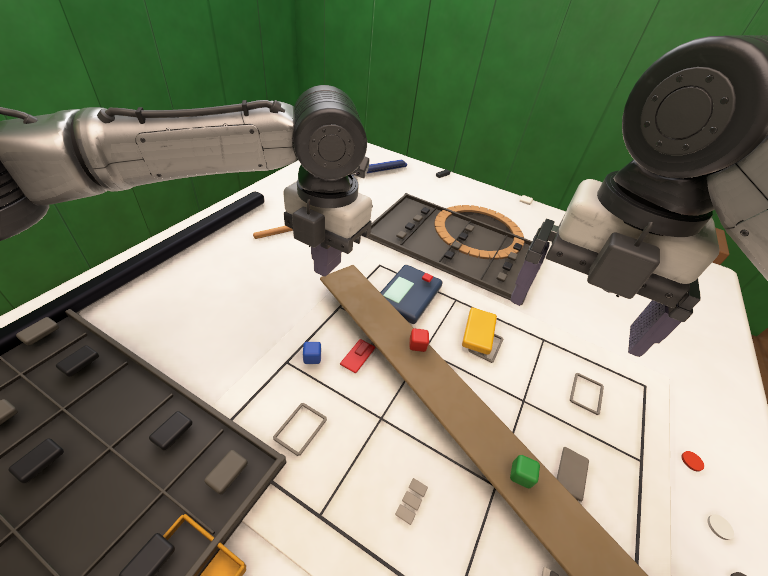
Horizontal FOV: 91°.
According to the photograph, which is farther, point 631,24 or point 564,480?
point 631,24

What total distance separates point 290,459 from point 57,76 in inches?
63.82

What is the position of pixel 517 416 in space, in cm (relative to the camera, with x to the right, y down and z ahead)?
(20.1, 19.4, 57.1)

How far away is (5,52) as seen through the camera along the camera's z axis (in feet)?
3.884

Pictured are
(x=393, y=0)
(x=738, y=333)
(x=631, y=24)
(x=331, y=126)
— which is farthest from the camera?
(x=393, y=0)

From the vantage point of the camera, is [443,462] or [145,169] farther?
[443,462]

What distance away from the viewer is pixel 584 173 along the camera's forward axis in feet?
6.019

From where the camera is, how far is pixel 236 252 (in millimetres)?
783

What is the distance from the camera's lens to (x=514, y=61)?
1.718 metres

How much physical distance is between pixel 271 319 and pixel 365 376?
200 mm

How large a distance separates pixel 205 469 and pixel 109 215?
5.413 ft

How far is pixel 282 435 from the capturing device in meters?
0.516

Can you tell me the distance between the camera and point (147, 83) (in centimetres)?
158.4

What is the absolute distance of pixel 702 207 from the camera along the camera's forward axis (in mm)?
234

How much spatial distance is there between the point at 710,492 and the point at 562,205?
1680 millimetres

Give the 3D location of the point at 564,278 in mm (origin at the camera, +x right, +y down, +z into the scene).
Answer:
(399, -21, 837)

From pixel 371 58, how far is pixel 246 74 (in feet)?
2.184

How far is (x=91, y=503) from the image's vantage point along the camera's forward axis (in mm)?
432

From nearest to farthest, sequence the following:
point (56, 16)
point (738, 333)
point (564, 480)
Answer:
point (564, 480)
point (738, 333)
point (56, 16)

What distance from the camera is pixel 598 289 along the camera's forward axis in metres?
0.822

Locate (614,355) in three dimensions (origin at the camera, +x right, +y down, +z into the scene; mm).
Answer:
(416, 122, 684)

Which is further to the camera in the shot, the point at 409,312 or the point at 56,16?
the point at 56,16

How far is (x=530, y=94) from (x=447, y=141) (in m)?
0.472
